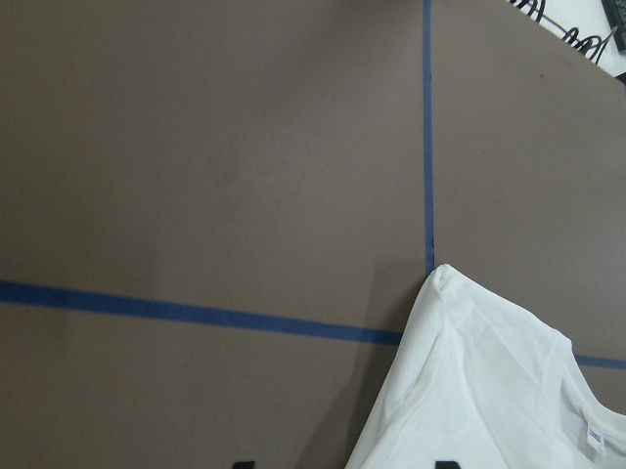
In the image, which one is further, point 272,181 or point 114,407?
point 272,181

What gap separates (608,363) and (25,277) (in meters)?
0.501

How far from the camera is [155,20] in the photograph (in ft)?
0.825

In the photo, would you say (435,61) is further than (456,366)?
Yes

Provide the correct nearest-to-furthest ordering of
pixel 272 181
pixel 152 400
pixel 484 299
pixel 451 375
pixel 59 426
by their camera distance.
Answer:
pixel 59 426 < pixel 152 400 < pixel 272 181 < pixel 451 375 < pixel 484 299

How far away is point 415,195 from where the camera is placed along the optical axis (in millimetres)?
338

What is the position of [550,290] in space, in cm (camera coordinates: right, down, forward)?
(21.4, 4.8, 41.0)

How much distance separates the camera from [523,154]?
422 mm

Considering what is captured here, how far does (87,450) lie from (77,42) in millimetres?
197

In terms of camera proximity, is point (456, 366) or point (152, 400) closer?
point (152, 400)

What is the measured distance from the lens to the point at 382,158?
0.327 m

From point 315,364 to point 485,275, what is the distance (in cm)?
17.3

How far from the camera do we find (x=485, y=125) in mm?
398

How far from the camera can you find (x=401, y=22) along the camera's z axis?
360 millimetres

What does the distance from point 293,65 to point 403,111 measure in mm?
96

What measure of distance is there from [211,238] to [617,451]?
0.408m

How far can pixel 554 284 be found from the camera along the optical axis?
1.360 ft

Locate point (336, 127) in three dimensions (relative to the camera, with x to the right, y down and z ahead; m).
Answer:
(0.016, -0.074, 0.309)

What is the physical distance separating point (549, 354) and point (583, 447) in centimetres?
9.2

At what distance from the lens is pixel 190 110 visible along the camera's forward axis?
254 mm

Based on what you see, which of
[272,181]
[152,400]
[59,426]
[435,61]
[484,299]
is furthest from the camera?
[435,61]

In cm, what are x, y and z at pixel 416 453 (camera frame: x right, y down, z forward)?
(6.5, 13.8, 28.9)

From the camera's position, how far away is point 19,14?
0.215 m
